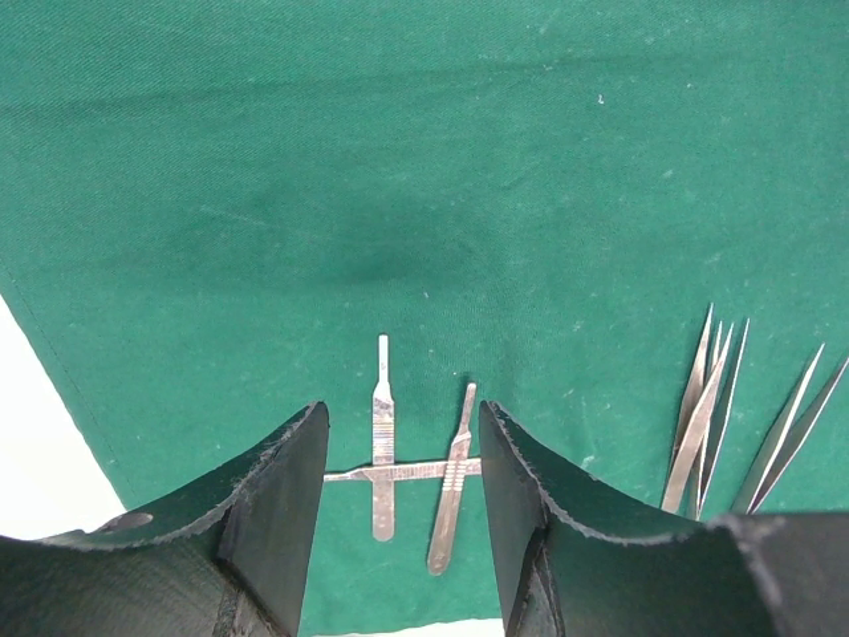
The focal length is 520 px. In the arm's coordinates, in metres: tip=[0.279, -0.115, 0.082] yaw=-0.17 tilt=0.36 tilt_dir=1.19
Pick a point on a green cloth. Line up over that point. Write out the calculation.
Green cloth: at (523, 189)
Where the gripper would land: (397, 306)
Gap right in the image ~ 0.047 m
Gap up in the image ~ 0.047 m
Image right, in the arm's axes = (cos(yaw), sin(yaw)) = (cos(-0.17), sin(-0.17)) = (0.986, -0.169)
Image up, in the arm's axes = (-sin(yaw), cos(yaw)) = (0.169, 0.986)
Move = gap right * image right + gap up * image up = 0.047 * (0.986, -0.169) + 0.047 * (0.169, 0.986) = (0.054, 0.038) m
Goal = tip + move = (0.279, -0.115) + (0.054, 0.038) = (0.333, -0.077) m
Distance to move = sqrt(0.054**2 + 0.038**2) = 0.066 m
Lined up to begin with (within 0.02 m)? 0.066 >= 0.02, so no
